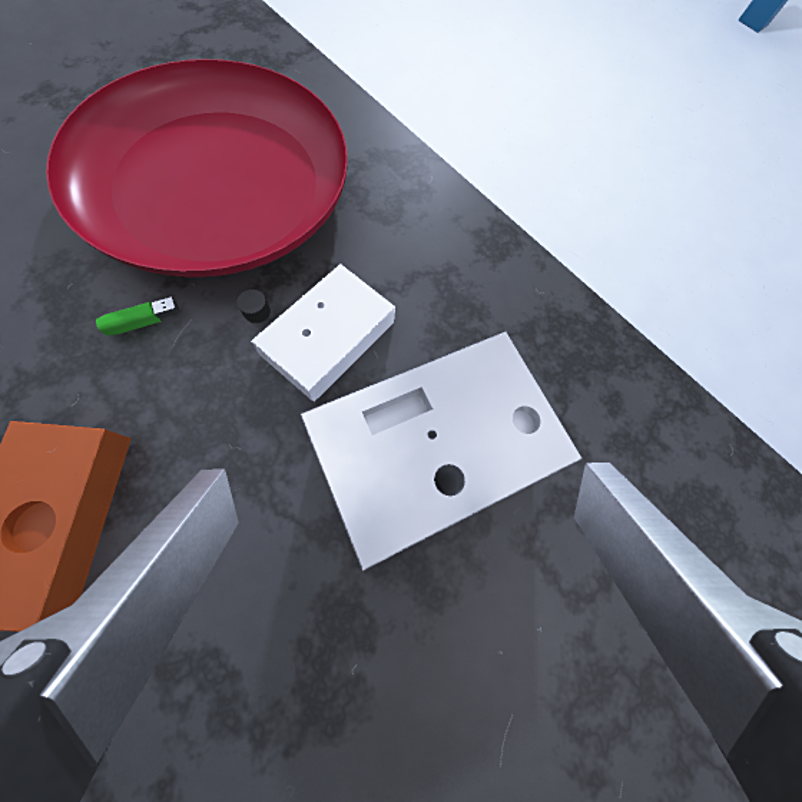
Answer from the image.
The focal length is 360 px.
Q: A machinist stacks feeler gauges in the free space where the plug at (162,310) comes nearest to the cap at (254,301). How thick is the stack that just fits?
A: 1.4in
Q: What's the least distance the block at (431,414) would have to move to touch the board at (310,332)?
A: 0.9in
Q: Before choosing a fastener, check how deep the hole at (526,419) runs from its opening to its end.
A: 0.3in
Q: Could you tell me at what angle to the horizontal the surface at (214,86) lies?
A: 37°
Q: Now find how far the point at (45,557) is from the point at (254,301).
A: 6.2in
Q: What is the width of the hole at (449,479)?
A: 0.5in
